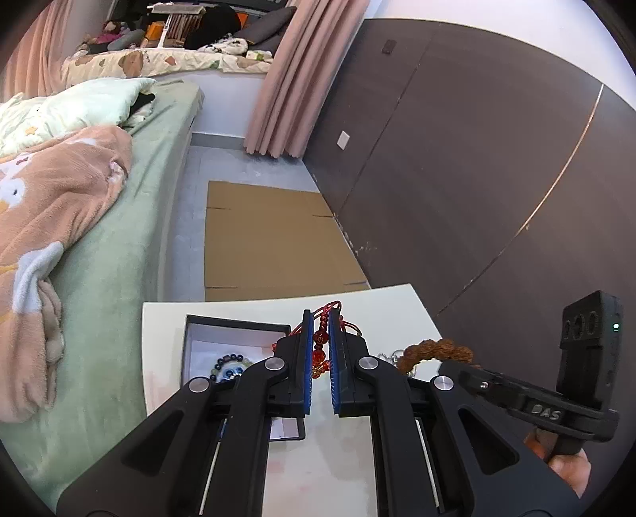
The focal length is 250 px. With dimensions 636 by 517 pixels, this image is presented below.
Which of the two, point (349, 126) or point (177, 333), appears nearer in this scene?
point (177, 333)

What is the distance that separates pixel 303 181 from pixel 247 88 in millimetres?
746

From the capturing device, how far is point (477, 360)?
0.602 metres

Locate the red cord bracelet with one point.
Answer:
(320, 345)

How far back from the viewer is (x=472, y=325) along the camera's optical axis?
63.9 cm

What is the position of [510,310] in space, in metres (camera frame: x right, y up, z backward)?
(0.552, -0.158, -0.528)

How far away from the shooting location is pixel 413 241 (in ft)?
2.873

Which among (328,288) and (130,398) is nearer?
(130,398)

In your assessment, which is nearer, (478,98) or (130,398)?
(130,398)

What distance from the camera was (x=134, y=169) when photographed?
0.392m

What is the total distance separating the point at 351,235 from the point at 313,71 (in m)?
1.027

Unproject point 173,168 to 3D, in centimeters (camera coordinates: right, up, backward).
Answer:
(-40.5, 24.3, -56.8)

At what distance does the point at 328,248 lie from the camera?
116.6 centimetres

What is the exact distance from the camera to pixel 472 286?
654 mm

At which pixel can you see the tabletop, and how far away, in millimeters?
(167,358), 211 millimeters

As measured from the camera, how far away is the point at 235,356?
24.3 cm

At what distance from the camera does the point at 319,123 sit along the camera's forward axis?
5.029 ft

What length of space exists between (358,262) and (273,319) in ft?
2.971

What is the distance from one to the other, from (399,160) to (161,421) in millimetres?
1064
